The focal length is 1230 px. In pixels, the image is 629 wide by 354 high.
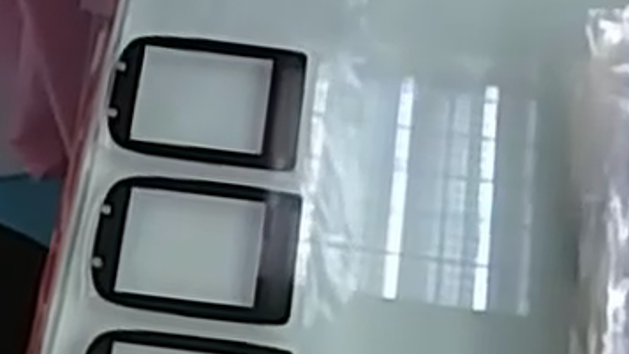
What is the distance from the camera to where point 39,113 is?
29.29 inches

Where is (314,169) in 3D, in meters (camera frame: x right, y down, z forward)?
(0.000, -0.002, 0.321)

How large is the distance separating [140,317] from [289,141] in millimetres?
60

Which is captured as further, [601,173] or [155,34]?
[155,34]

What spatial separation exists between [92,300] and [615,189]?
13.0 cm

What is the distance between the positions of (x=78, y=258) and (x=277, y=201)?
0.174ft

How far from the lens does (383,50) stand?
0.34 metres

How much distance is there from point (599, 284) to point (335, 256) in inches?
2.66

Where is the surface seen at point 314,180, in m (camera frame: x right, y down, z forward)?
(0.000, 0.001, 0.321)

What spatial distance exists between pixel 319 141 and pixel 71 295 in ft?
0.25

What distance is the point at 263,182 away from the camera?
322 mm

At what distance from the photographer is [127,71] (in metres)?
0.33

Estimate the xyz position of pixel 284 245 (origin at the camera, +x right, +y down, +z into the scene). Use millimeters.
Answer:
(-8, 17, 316)

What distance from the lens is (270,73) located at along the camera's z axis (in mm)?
335

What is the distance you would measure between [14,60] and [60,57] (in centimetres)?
5.2

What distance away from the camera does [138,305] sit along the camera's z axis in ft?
1.01

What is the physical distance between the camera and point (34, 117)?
29.36 inches

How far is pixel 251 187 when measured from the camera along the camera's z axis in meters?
0.32

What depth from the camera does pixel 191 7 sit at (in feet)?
1.11
